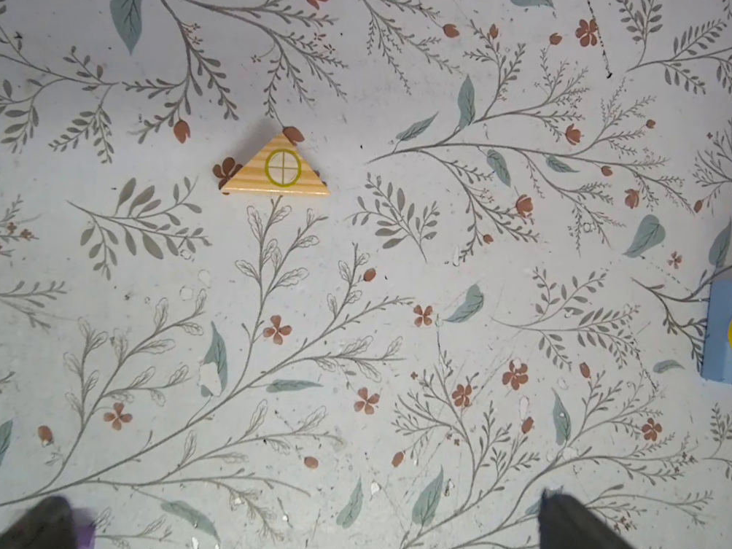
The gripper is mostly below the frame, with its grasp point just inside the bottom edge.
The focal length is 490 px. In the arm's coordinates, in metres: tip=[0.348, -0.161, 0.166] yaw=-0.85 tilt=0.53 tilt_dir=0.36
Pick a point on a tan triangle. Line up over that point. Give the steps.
Tan triangle: at (278, 170)
Going straight down, the gripper lands at: (244, 357)
Gap right in the image ~ 0.016 m
Gap up in the image ~ 0.090 m
Image right, in the arm's axes = (cos(yaw), sin(yaw)) = (cos(-0.85), sin(-0.85)) = (0.660, -0.751)
Image up, in the arm's axes = (-sin(yaw), cos(yaw)) = (0.751, 0.660)
Move = gap right * image right + gap up * image up = 0.016 * (0.660, -0.751) + 0.090 * (0.751, 0.660) = (0.078, 0.047) m
Goal = tip + move = (0.348, -0.161) + (0.078, 0.047) = (0.426, -0.114) m
Length of the move = sqrt(0.078**2 + 0.047**2) = 0.091 m
Lined up already (within 0.02 m)? 0.091 >= 0.02, so no
